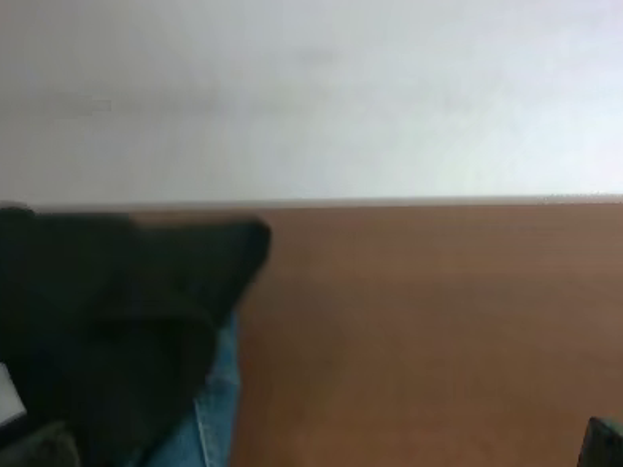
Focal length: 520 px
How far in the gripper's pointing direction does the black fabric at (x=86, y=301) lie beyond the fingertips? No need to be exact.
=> 0.15 meters.
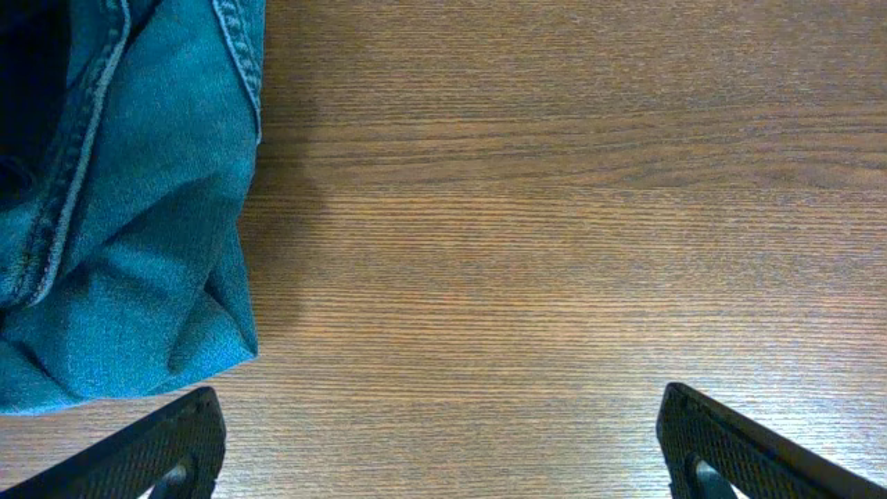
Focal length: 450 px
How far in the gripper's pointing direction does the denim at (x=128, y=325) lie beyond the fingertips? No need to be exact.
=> 0.06 meters.
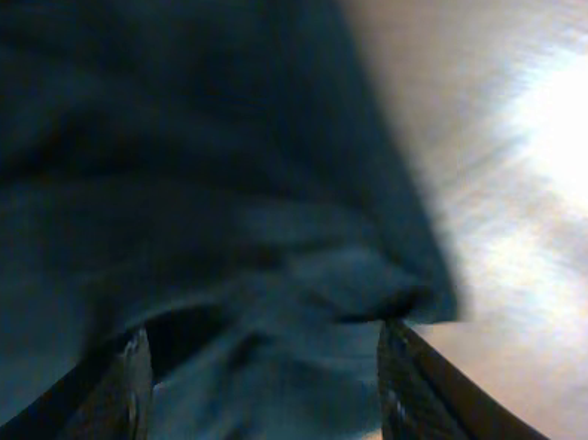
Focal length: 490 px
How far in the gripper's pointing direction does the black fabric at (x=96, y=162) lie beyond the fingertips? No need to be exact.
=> 0.08 meters.
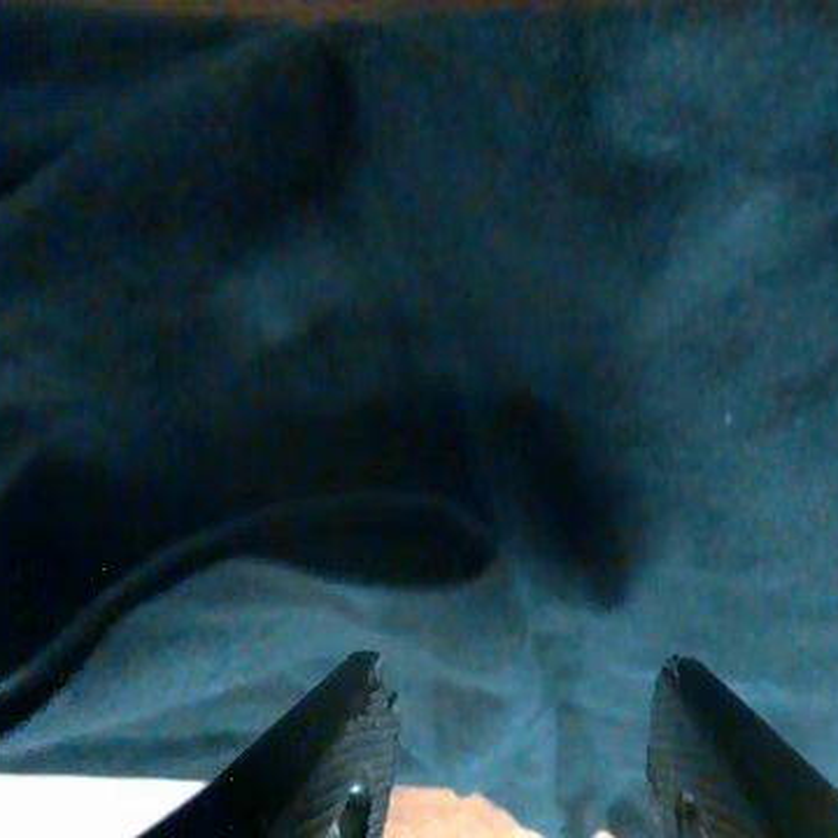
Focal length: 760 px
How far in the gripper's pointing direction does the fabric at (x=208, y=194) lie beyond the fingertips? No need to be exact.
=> 0.02 meters.
